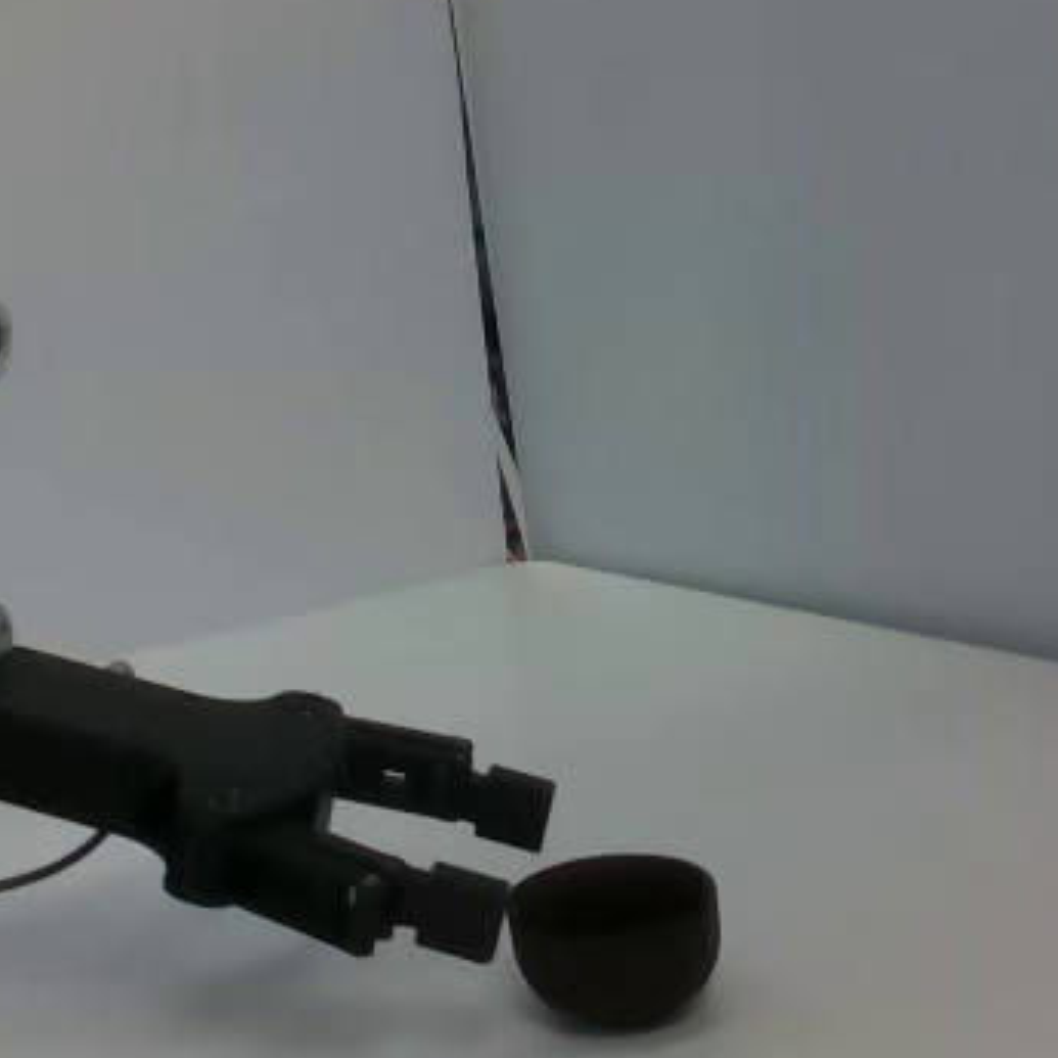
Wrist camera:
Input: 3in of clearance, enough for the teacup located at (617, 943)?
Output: Yes
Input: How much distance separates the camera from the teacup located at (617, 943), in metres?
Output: 0.43m, roughly.
